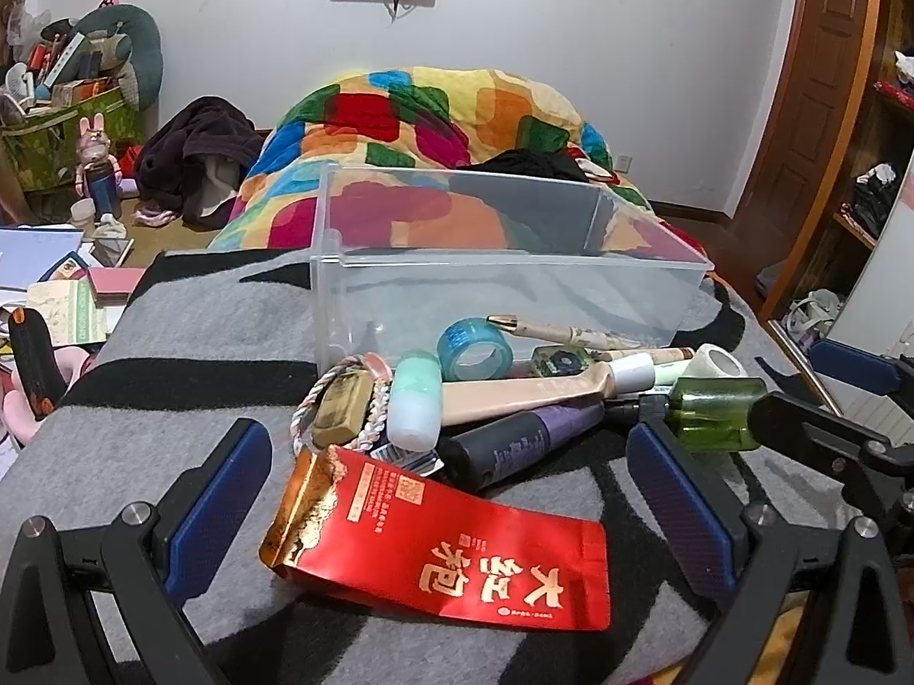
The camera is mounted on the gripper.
Drawing a vertical divider line midway between the teal tape roll and the green bottle @ (x=716, y=412), which side of it is the teal tape roll on, right or left?
Answer: left
Suppose the green bottle @ (x=716, y=412) is pushed on its right side, camera view. Does it slide toward the mint tube @ (x=419, y=402)?
Answer: yes
